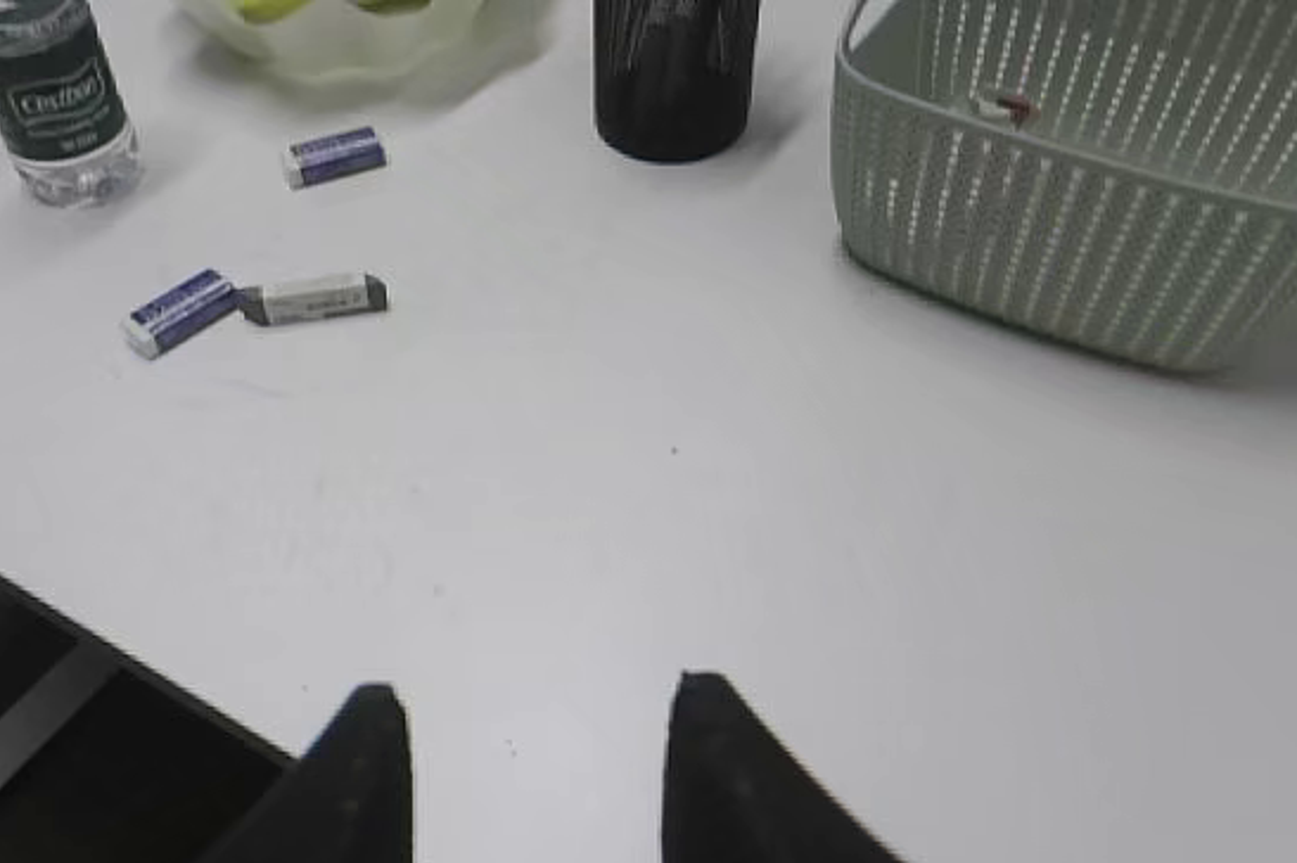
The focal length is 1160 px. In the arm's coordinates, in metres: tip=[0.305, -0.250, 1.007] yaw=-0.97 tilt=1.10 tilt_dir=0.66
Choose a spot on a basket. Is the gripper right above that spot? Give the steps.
Basket: at (1125, 224)
Going straight down, the gripper lands: below the picture
Error right in the picture: about 0.197 m
Error up in the picture: about 0.284 m
Picture right, in the arm's axes = (cos(yaw), sin(yaw)) = (cos(-0.97), sin(-0.97)) = (0.565, -0.825)
Picture up, in the arm's axes = (-sin(yaw), cos(yaw)) = (0.825, 0.565)
Move = error right * picture right + error up * picture up = 0.197 * (0.565, -0.825) + 0.284 * (0.825, 0.565) = (0.346, -0.002) m
Target = tip + move = (0.305, -0.250) + (0.346, -0.002) = (0.651, -0.252) m
Distance to move = sqrt(0.346^2 + (-0.002)^2) = 0.346 m
Lined up (within 0.02 m)? 0.346 >= 0.02, so no
